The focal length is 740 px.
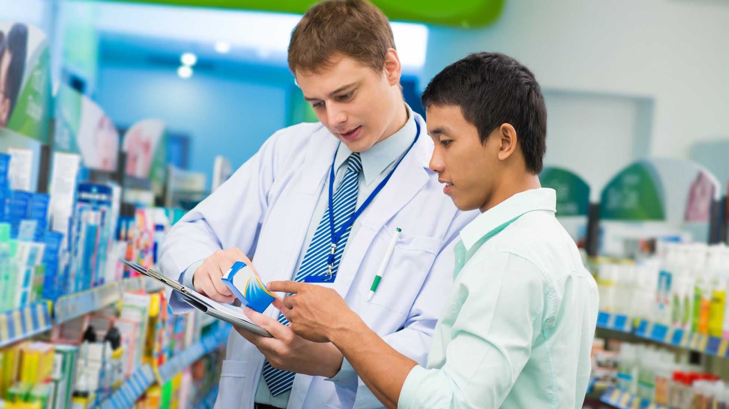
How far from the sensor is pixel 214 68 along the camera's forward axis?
11.8 metres

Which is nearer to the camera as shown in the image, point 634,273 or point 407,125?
point 407,125

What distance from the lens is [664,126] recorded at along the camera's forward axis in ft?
25.9

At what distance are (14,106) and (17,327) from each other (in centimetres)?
119

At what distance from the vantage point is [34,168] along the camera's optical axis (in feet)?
20.9

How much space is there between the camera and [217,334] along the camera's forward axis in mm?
5309

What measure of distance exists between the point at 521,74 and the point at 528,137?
0.14 metres

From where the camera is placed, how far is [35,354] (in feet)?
8.21

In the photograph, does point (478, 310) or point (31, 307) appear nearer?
point (478, 310)

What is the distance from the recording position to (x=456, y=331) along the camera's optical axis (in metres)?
1.35

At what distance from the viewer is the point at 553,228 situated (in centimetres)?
144

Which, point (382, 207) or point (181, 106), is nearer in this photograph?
point (382, 207)

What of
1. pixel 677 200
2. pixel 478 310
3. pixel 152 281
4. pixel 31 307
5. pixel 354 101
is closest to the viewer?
pixel 478 310

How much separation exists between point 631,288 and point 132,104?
9278 millimetres

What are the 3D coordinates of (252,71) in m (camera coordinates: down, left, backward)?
(-2.16, 1.82, -11.97)

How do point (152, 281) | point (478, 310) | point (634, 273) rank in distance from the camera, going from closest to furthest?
point (478, 310) → point (152, 281) → point (634, 273)

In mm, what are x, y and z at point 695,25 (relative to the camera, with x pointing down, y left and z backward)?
(-1916, -3547, -7887)

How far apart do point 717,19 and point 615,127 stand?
60.9 inches

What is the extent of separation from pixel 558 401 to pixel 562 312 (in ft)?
0.57

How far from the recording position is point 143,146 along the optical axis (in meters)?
5.29

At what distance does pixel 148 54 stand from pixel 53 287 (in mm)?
9529

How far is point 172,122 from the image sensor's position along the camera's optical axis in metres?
12.0

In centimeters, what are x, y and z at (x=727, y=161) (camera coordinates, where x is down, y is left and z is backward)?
(-44, -372, -755)
